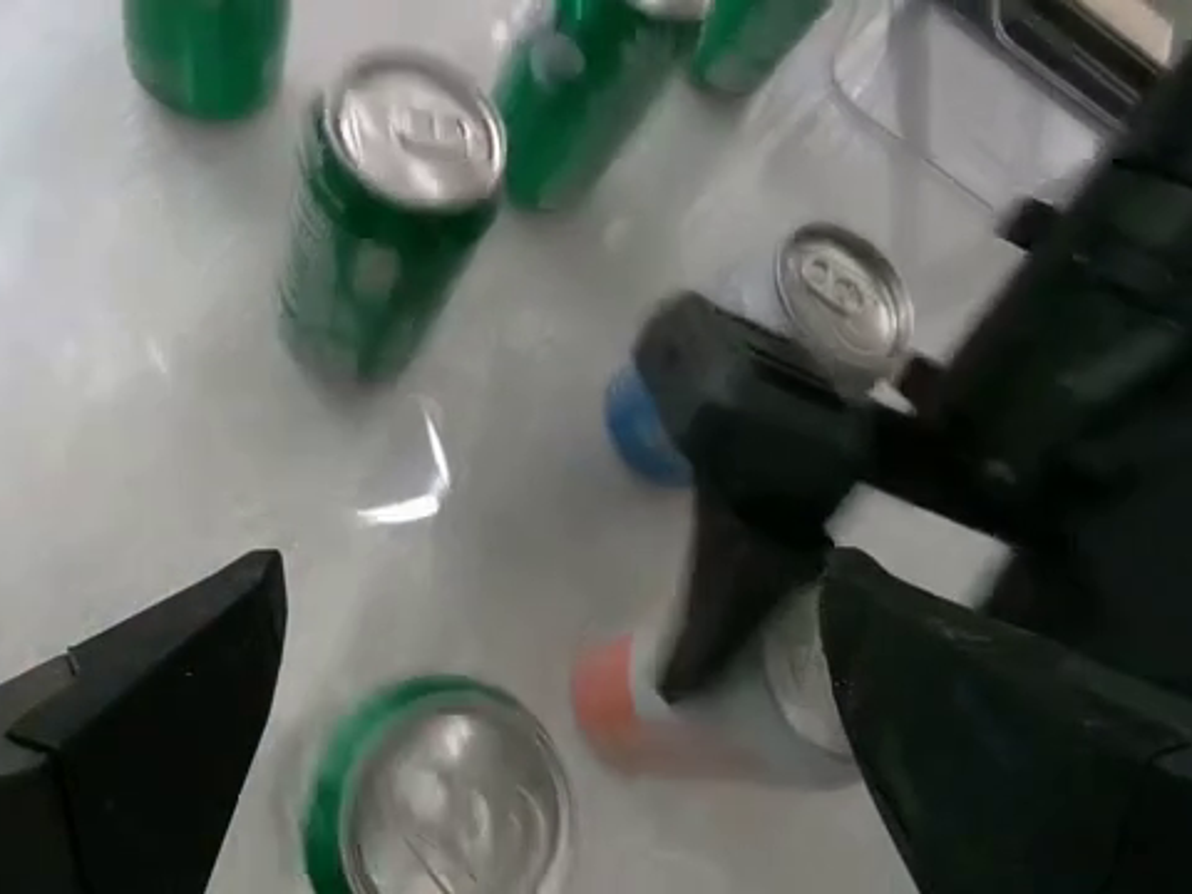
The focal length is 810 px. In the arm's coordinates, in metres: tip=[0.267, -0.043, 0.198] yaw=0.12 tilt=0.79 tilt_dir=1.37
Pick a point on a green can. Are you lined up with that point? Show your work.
Green can: at (440, 793)
Spot straight below the gripper: (403, 678)
Gap right in the image ≈ 0.008 m
Gap up in the image ≈ -0.025 m
Image right, in the arm's axes = (cos(yaw), sin(yaw)) = (cos(0.12), sin(0.12)) = (0.993, 0.120)
Image up, in the arm's axes = (-sin(yaw), cos(yaw)) = (-0.120, 0.993)
Move = gap right · image right + gap up · image up = 0.008 · (0.993, 0.120) + (-0.025) · (-0.120, 0.993) = (0.011, -0.024) m
Target = tip + move = (0.267, -0.043) + (0.011, -0.024) = (0.278, -0.067) m
Length of the move = √(0.011² + (-0.024)²) = 0.026 m
Lined up (within 0.02 m)? 0.026 ≥ 0.02, so no
